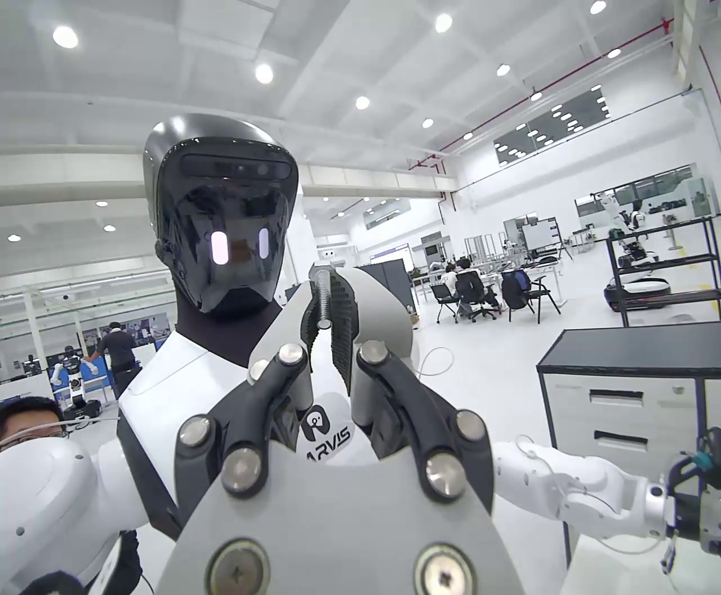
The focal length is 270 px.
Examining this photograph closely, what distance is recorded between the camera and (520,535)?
45.02 inches

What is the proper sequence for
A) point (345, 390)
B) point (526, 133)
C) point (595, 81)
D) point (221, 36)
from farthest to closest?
point (526, 133)
point (595, 81)
point (221, 36)
point (345, 390)

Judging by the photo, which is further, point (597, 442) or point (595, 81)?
point (595, 81)

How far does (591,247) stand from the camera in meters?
4.793

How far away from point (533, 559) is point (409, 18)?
16.072 feet

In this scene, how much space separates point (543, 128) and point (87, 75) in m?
7.627

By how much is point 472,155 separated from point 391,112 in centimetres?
303.7

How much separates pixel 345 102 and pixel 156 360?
491.0 cm

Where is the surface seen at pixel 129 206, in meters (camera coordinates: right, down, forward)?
(-3.569, -1.361, 4.415)

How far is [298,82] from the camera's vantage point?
3.513m

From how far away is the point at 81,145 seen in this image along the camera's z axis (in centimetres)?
323.7

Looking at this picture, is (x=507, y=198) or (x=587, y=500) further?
(x=507, y=198)

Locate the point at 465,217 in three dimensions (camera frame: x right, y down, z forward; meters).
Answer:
(3.070, -1.812, 6.768)

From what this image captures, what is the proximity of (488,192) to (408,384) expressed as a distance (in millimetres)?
7667

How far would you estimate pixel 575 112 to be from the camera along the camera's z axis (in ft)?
16.229

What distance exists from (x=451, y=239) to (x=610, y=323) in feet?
13.114

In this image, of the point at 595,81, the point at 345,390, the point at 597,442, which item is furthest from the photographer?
the point at 595,81

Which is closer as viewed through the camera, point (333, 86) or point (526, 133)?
point (333, 86)

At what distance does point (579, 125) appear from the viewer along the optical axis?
4.936 m

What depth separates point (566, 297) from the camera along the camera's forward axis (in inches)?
171.69

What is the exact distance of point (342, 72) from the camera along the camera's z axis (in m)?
3.624

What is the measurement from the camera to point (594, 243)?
15.524 feet

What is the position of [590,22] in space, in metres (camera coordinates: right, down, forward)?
(3.826, -4.108, 3.534)
